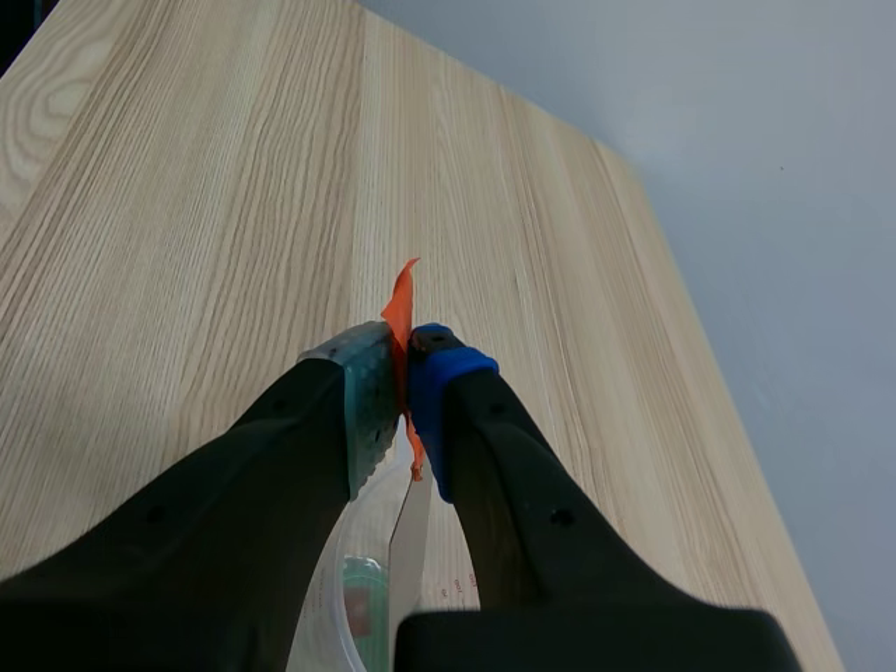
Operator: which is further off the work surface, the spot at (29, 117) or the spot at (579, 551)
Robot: It's the spot at (579, 551).
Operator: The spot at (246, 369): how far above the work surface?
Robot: It's 0.0 cm up.
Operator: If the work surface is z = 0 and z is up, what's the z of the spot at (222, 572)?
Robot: It's 17.6 cm up.
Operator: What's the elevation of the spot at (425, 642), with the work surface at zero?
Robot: It's 20.7 cm up.
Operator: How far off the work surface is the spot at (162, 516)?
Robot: It's 17.8 cm up.
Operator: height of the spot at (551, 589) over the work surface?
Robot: It's 20.2 cm up.
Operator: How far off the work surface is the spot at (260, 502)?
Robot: It's 17.4 cm up.
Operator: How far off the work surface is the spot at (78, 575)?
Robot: It's 18.1 cm up.
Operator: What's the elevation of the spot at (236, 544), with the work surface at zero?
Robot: It's 17.5 cm up.
